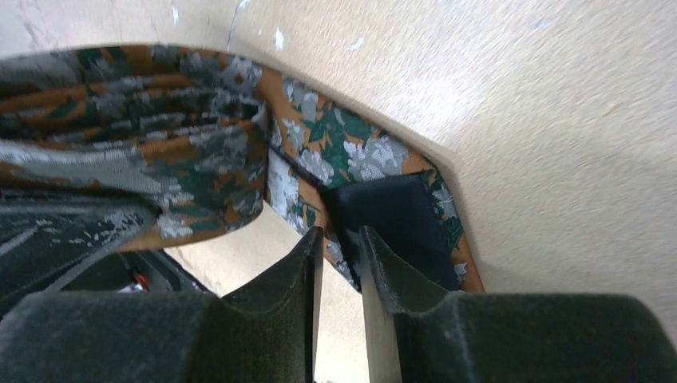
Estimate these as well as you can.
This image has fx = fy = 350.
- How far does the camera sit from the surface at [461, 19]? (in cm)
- roughly 9.4 centimetres
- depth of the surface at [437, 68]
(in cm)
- roughly 10.4 centimetres
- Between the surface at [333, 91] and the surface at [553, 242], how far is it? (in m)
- roughly 0.091 metres
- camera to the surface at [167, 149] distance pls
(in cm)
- roughly 11.7 centimetres
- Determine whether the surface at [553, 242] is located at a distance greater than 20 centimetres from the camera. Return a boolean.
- false
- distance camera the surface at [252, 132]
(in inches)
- roughly 5.4 inches
